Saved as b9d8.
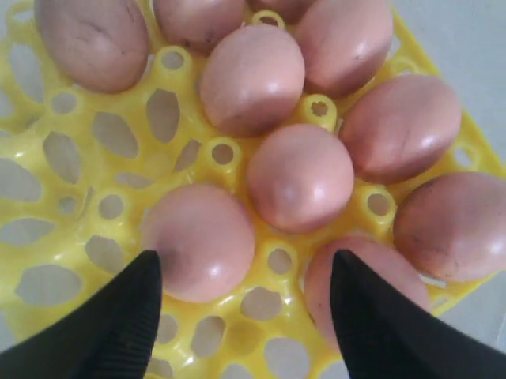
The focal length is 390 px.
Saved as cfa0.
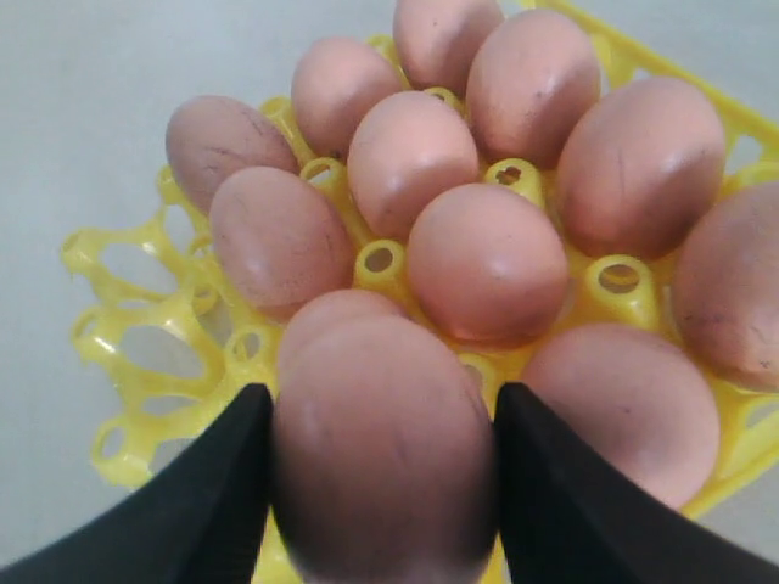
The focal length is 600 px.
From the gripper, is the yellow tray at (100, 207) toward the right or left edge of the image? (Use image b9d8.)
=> Left
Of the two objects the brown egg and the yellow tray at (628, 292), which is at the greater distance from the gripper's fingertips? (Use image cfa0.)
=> The brown egg
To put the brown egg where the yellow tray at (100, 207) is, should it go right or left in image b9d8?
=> Left
